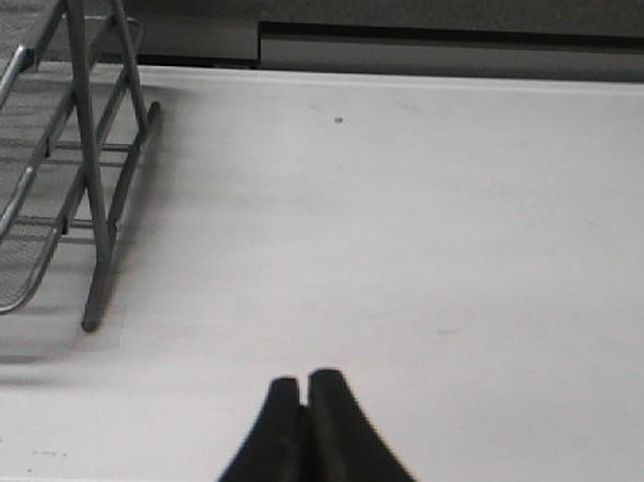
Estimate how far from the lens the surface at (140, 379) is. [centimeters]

roughly 44.9 cm

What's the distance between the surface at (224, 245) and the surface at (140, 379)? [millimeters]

roughly 134 mm

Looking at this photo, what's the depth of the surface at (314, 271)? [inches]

roughly 20.9 in

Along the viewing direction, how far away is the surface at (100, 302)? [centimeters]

roughly 49.0 cm

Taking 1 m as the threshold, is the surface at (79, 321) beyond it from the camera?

no

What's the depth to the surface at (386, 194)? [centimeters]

roughly 60.4 cm

